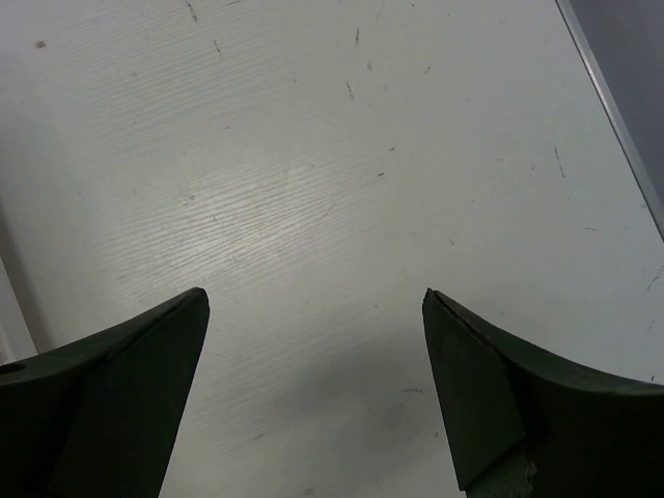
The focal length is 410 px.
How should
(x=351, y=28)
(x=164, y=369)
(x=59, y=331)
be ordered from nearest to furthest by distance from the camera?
(x=164, y=369), (x=59, y=331), (x=351, y=28)

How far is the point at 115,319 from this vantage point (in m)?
0.284

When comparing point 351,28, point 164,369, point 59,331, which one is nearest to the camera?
point 164,369

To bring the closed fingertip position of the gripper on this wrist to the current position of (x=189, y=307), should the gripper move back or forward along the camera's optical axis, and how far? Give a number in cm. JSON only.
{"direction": "back", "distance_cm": 1.9}

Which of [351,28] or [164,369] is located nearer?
[164,369]

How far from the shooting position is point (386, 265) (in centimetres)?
30.1

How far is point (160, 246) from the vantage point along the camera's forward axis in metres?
0.290

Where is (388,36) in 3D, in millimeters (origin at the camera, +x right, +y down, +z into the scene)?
(44, -170, 313)

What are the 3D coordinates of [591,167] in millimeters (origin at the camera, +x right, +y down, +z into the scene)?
(205, -69, 317)

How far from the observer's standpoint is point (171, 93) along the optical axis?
0.977ft

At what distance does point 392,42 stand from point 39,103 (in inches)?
10.43

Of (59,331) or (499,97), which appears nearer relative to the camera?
(59,331)

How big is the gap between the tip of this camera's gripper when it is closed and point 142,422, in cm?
6.9

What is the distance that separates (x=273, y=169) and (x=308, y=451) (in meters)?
0.205

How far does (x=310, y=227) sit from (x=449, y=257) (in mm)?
106

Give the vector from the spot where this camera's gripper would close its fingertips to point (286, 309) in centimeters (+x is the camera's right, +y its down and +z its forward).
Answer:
(-2.6, 2.3, 14.4)

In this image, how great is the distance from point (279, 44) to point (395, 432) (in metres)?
0.301

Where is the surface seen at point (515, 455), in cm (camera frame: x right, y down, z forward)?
(3.5, 3.9, 7.7)

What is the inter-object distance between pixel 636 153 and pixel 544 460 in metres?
0.351

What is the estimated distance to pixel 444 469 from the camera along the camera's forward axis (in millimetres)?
294

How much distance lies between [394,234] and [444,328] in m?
0.183

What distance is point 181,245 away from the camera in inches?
11.45

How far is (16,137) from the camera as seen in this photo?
0.287 metres

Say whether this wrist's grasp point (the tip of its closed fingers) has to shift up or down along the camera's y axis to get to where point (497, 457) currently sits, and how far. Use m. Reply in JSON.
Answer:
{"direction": "down", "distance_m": 0.026}

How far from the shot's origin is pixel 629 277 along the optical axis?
1.028ft

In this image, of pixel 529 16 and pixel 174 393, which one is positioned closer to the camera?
pixel 174 393

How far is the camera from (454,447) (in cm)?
11.4
